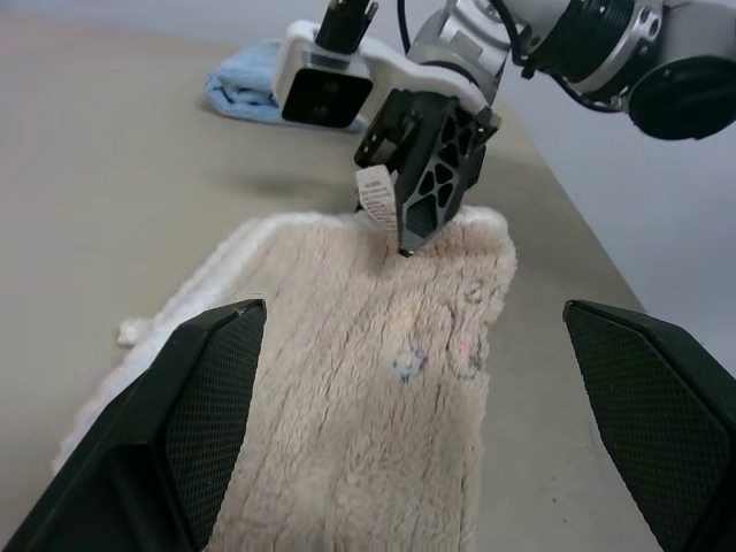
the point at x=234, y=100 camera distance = 418 millimeters
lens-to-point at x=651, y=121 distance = 275 millimeters
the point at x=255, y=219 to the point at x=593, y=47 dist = 223 millimeters
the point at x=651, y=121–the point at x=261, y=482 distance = 297 millimeters
